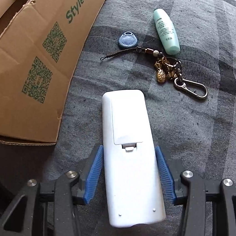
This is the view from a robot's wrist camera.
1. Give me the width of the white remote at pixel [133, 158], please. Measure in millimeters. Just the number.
43
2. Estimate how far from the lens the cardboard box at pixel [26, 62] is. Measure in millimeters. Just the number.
81
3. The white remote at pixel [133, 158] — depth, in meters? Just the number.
0.109
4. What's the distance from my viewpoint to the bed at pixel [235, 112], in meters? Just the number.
0.144
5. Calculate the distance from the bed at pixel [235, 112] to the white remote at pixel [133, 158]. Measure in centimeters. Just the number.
14.3
